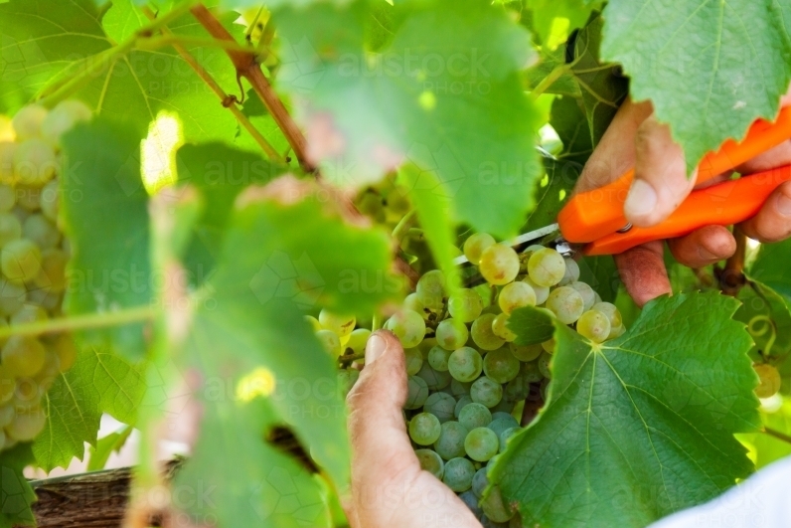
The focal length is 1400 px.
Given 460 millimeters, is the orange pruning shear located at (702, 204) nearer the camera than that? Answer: no
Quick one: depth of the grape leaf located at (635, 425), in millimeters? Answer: 606
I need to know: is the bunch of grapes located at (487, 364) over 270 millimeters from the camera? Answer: yes
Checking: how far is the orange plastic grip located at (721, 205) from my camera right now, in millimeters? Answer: 646
